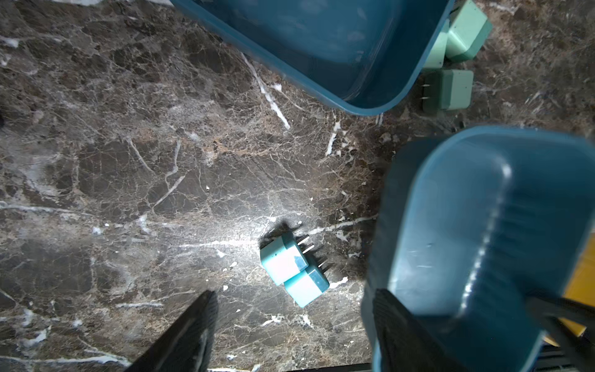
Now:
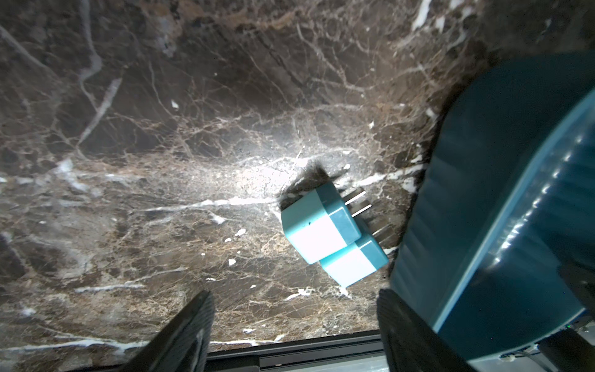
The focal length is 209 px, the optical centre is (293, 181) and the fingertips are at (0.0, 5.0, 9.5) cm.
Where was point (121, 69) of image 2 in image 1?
[185, 172]
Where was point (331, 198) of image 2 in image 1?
[288, 239]
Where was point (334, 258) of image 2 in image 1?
[293, 282]
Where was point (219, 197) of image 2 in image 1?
[223, 239]
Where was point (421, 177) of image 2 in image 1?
[347, 230]
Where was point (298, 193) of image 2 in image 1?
[271, 238]
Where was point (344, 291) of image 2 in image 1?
[307, 320]
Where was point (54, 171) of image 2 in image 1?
[136, 221]
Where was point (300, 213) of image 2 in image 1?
[270, 248]
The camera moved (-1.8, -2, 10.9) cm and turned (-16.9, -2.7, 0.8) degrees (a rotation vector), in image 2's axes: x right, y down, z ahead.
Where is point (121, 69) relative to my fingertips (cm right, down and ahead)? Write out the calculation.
Match in image 1: (185, 172)
Lens distortion: small
Corrected for the turn = (185, 172) rotated by (16.9, 2.7, -0.8) degrees = (191, 110)
Shift in x = 191 - 121 = 70 px
Pixels from centre = 191 - 293 = -102 px
Depth = (focal length * move right - pixels from centre * move ahead) / shift = (209 * (-1.8) - (-102) * 10.9) / 70 = (-376.2 - (-1111.8)) / 70 = 735.6 / 70 = 10.5 cm
Right of the camera ~ -8.7 cm
Down from the camera ~ -5.3 cm
Offset = (right, down, depth) - fingertips = (-8.7, -5.3, 10.5) - (0.0, 5.0, 9.5) = (-8.7, -10.3, 1.0) cm
Between the fingers? no
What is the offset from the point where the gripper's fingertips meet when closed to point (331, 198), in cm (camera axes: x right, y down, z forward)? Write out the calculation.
Match in image 1: (288, 239)
Lens distortion: small
Corrected for the turn = (288, 239) rotated by (16.9, 2.7, -0.8) degrees = (298, 176)
Shift in x = 298 - 331 = -33 px
Pixels from centre = 298 - 293 = 5 px
Depth = (focal length * move right - pixels from centre * move ahead) / shift = (209 * (-1.8) - 5 * 10.9) / (-33) = (-376.2 - 54.5) / (-33) = -430.7 / (-33) = 13.1 cm
Right of the camera = (x - centre x) * depth / focal length = (331 - 293) * 13.1 / 209 = 2.4 cm
Down from the camera = (y - centre y) * depth / focal length = (198 - 181) * 13.1 / 209 = 1.1 cm
Offset = (right, down, depth) - fingertips = (2.4, 1.1, 13.1) - (0.0, 5.0, 9.5) = (2.4, -3.9, 3.6) cm
Between the fingers? no
